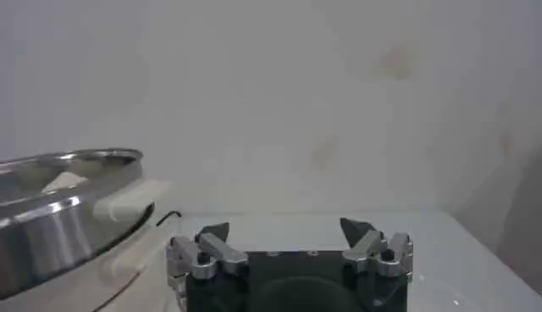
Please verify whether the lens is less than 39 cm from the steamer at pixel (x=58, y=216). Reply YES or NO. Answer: YES.
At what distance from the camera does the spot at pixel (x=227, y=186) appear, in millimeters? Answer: Approx. 659 mm.
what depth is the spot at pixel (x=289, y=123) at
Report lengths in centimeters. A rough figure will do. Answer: Approx. 60 cm.
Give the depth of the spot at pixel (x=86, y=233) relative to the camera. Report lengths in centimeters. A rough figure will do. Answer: Approx. 26 cm.
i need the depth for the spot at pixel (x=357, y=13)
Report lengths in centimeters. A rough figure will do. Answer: Approx. 52 cm.
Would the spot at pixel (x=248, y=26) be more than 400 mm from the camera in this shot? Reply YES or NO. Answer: YES.
